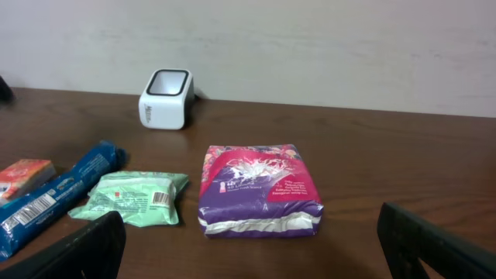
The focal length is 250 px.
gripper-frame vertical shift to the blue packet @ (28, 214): down by 0.119 metres
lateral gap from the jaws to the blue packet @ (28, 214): left by 0.241 metres
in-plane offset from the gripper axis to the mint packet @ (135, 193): left by 0.133 metres, then down by 0.113 metres
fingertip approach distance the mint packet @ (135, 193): 0.173 metres
